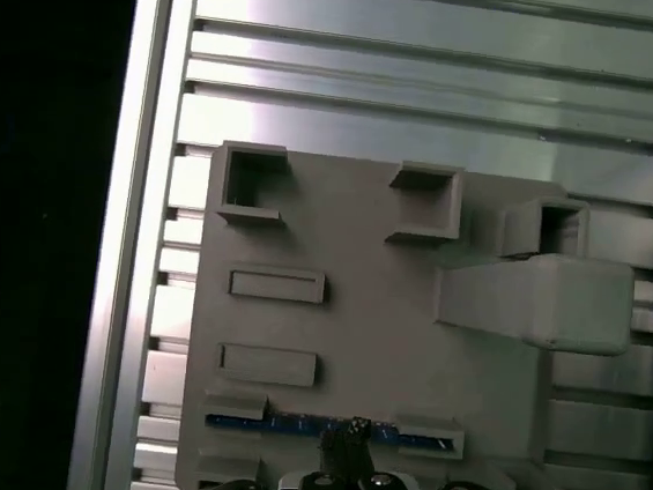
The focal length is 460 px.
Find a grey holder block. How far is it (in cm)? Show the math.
Location: (553, 302)
Endpoints: (530, 343), (538, 256)
Size in the image = sqrt((538 - 530)**2 + (343 - 256)**2) = 87 px
Actual size ~ 2.7 cm
Depth = focal length * actual size / size in the image = 460 * 2.7 / 87 = 14.3 cm
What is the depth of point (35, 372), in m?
1.042
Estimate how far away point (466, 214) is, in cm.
27.5
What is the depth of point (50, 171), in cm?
106.0
